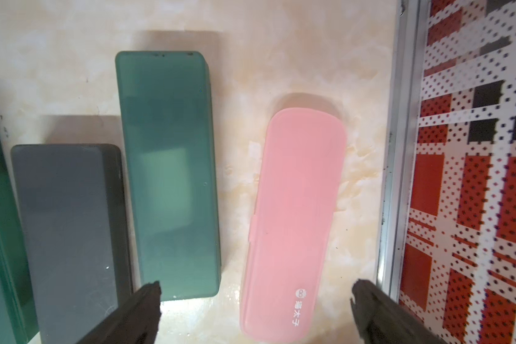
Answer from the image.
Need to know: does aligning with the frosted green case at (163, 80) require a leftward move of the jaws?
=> yes
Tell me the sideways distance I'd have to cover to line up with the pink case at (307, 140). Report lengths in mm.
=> 46 mm to the right
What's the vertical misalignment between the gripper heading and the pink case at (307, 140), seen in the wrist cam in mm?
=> 31 mm up
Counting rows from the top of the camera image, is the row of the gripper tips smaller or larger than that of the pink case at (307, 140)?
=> larger
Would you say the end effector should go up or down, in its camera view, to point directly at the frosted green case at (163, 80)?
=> up
